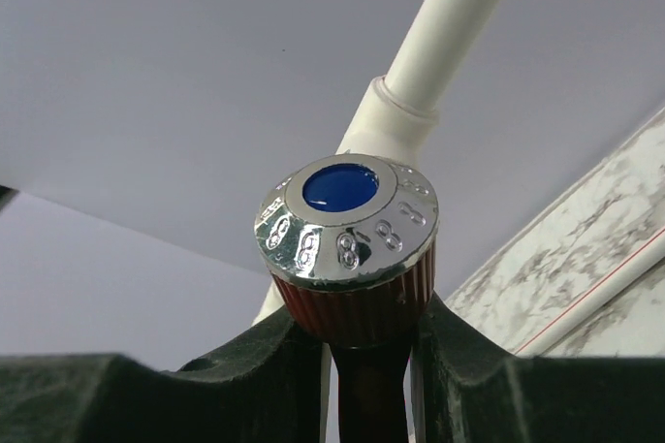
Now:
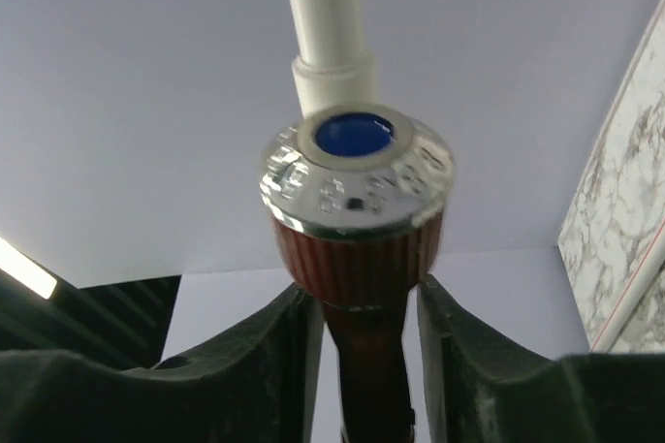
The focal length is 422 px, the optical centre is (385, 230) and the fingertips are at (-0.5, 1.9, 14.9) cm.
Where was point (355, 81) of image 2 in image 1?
[418, 128]
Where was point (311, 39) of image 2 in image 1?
[407, 71]
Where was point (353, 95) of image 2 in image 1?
[411, 138]
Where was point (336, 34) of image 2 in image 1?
[432, 82]
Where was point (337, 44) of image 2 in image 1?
[428, 89]
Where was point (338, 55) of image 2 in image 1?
[422, 99]
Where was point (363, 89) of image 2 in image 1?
[419, 138]
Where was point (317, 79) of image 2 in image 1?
[393, 108]
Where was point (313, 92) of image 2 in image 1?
[380, 116]
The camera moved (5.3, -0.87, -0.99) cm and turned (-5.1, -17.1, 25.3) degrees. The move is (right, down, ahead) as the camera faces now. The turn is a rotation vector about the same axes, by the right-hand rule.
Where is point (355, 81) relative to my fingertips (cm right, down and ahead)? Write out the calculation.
Match in image 1: (418, 128)
Lens distortion: small
Corrected for the turn = (418, 128) rotated by (5.1, 17.1, -25.3) degrees = (489, 48)
Disparity in x = 489 − 355 = 134 px
Pixels from centre = 489 − 385 = 104 px
Depth = (focal length × move right − pixels from centre × move ahead) / disparity = (422 × 5.3 − 104 × (-0.99)) / 134 = (2236.6 − (-102.96)) / 134 = 2339.56 / 134 = 17.5 cm
Right of the camera = (x − centre x) × depth / focal length = (355 − 385) × 17.5 / 422 = -1.2 cm
Down from the camera = (y − centre y) × depth / focal length = (81 − 230) × 17.5 / 422 = -6.2 cm
From the fingertips = (right, down, depth) − fingertips = (-1.2, -6.2, 17.5) − (-0.5, 1.9, 14.9) = (-0.7, -8.1, 2.6) cm
If I closed now, would that point be between the fingertips? no
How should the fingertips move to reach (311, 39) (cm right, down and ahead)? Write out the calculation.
Match in image 1: (407, 71)
Lens distortion: small
Corrected for the turn = (407, 71) rotated by (5.1, 17.1, -25.3) degrees = (452, -2)
Disparity in x = 452 − 311 = 141 px
Pixels from centre = 452 − 385 = 67 px
Depth = (focal length × move right − pixels from centre × move ahead) / disparity = (422 × 5.3 − 67 × (-0.99)) / 141 = (2236.6 − (-66.33)) / 141 = 2302.93 / 141 = 16.3 cm
Right of the camera = (x − centre x) × depth / focal length = (311 − 385) × 16.3 / 422 = -2.9 cm
Down from the camera = (y − centre y) × depth / focal length = (39 − 230) × 16.3 / 422 = -7.4 cm
From the fingertips = (right, down, depth) − fingertips = (-2.9, -7.4, 16.3) − (-0.5, 1.9, 14.9) = (-2.4, -9.3, 1.4) cm
If I closed now, would that point be between the fingertips? no
